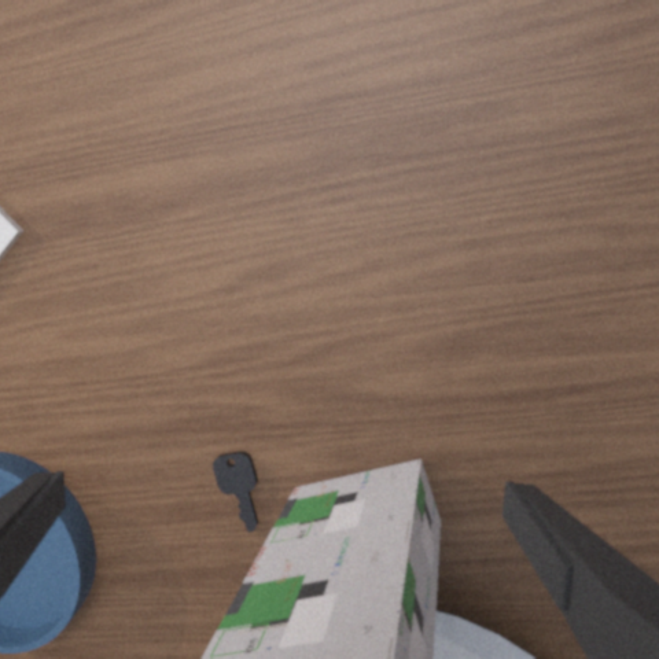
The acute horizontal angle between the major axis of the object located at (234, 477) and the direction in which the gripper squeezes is 73°.
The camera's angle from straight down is 15°.
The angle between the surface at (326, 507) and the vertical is 0°.
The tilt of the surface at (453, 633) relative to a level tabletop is 16°.
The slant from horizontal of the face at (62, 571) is 0°.
